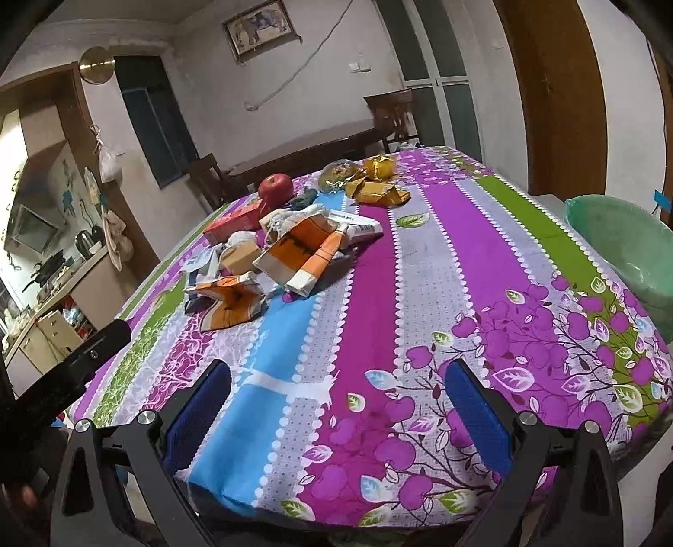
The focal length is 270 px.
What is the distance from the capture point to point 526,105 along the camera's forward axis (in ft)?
4.28

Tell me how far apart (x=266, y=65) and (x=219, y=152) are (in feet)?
3.33

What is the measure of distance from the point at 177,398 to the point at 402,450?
4.54 inches

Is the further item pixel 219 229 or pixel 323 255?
pixel 219 229

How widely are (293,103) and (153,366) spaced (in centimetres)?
245.3

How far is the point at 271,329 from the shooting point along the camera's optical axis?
0.23 m

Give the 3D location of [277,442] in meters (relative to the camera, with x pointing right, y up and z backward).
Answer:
(-0.038, -0.107, -0.142)

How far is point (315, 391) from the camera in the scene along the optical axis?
169mm

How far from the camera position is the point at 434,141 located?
221.6 centimetres

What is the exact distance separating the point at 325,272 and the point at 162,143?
7.546 ft

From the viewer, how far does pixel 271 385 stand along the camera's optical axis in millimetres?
183

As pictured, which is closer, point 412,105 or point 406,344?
point 406,344

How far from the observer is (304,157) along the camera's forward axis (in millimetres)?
1263

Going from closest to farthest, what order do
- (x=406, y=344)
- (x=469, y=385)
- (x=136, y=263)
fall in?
(x=469, y=385), (x=406, y=344), (x=136, y=263)

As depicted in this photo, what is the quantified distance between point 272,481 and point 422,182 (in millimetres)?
467

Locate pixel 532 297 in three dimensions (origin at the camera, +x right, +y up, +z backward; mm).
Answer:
(156, -18, -169)

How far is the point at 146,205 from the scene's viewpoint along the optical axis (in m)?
1.42

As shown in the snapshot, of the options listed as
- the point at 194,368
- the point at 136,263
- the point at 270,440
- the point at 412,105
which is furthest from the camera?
the point at 412,105

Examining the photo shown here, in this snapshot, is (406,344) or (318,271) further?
(318,271)

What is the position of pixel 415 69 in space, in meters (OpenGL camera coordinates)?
(0.704, 1.852, -1.810)

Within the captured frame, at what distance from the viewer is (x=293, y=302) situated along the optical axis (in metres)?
0.26

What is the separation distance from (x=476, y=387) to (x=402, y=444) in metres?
0.07

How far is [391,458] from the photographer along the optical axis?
0.383ft
